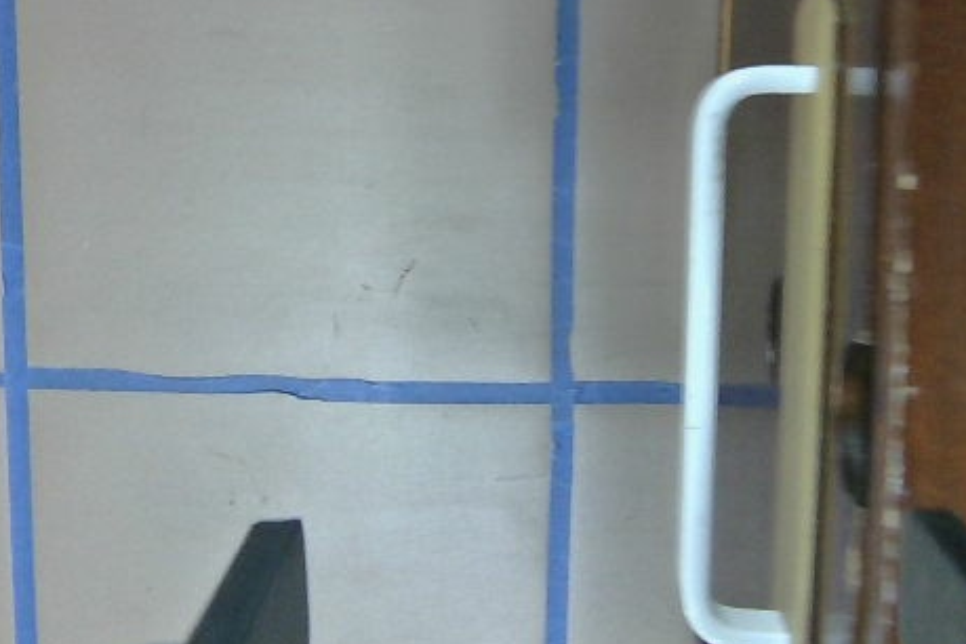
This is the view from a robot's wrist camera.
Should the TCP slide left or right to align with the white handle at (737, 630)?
right
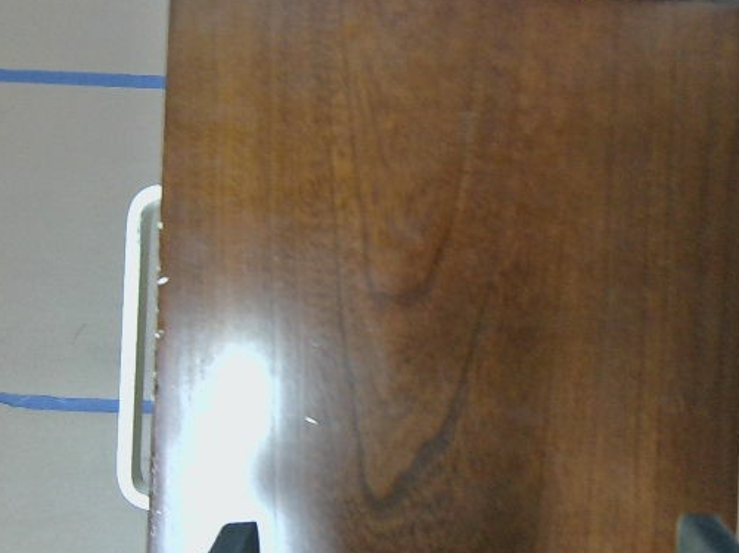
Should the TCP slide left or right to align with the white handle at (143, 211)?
left
